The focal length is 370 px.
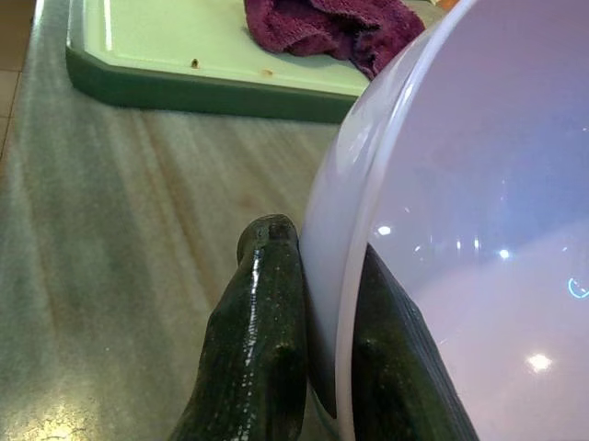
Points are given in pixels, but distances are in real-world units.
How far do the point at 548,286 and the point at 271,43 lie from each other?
9.67 inches

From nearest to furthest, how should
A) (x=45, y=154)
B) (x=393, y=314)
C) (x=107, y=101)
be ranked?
(x=393, y=314), (x=45, y=154), (x=107, y=101)

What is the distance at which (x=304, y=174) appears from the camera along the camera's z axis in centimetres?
23.8

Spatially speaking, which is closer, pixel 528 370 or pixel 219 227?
pixel 528 370

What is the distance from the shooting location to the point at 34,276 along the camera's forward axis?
0.143 m

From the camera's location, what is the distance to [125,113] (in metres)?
0.225

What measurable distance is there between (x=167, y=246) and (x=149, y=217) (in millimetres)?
20

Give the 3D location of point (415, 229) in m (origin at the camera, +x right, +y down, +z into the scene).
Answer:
(0.041, 0.005, 0.128)

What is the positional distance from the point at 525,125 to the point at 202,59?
7.99 inches

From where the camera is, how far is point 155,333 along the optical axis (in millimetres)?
142

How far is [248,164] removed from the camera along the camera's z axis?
228 mm

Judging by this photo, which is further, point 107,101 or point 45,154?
point 107,101

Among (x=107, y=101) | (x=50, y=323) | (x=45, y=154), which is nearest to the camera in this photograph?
(x=50, y=323)

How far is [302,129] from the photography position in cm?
27.3

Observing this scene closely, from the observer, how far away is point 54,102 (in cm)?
21.4

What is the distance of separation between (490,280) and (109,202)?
17.0 cm

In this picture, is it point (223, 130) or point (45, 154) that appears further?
point (223, 130)

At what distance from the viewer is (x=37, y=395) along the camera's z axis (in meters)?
0.118

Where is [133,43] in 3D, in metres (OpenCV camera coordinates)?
(-0.105, -0.110, 0.240)

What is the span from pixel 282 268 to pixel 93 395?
0.097 meters

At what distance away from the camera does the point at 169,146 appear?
0.711 feet

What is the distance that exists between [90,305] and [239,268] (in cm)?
10.0

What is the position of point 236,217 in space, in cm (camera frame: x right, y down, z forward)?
(-3.2, 0.1, 19.5)
